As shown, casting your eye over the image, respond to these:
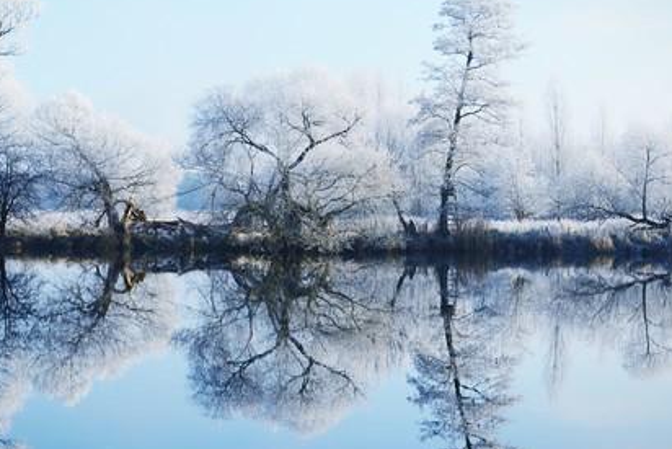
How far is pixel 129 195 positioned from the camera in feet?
93.0

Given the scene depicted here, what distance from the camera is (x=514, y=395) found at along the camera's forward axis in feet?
29.5

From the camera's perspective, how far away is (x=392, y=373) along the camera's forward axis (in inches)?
393

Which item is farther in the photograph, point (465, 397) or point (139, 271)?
point (139, 271)

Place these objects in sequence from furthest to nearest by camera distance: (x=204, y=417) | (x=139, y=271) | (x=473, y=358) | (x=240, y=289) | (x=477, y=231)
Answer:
(x=477, y=231), (x=139, y=271), (x=240, y=289), (x=473, y=358), (x=204, y=417)

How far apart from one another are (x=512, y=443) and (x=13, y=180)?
2198 centimetres

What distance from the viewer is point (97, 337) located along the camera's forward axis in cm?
1182

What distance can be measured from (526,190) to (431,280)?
86.0ft

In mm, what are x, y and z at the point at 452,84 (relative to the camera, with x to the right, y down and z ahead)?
(3682, -4448, 27744)

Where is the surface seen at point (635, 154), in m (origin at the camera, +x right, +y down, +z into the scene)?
(12.18, -2.88, 36.39)

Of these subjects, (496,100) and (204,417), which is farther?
(496,100)

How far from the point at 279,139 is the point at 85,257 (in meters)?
7.03

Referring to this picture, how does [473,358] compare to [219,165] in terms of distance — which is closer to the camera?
[473,358]

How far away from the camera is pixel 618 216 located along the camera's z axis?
106ft

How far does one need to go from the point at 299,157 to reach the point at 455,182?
513 centimetres

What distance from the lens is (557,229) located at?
28138mm

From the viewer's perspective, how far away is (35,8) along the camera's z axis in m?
27.1

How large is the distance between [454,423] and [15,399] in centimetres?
409

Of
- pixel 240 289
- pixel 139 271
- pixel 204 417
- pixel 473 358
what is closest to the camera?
pixel 204 417

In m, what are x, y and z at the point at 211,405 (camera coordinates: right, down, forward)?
(-1.20, 1.74, 8.36)

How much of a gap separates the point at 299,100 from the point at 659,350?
17.3 m

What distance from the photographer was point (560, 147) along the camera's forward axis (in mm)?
69783

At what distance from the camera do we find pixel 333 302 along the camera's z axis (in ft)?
51.1
